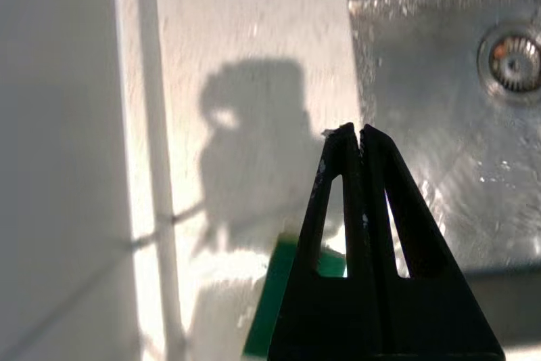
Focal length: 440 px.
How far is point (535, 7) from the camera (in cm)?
61.9
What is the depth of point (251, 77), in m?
0.351
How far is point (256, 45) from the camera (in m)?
0.354
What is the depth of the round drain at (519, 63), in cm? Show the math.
True size: about 11.3 cm
Edge pixels: (519, 24), (519, 102)
Size in the image = 102 - 24 = 78 px
Depth = focal length * true size / size in the image = 440 * 11.3 / 78 = 63.7 cm
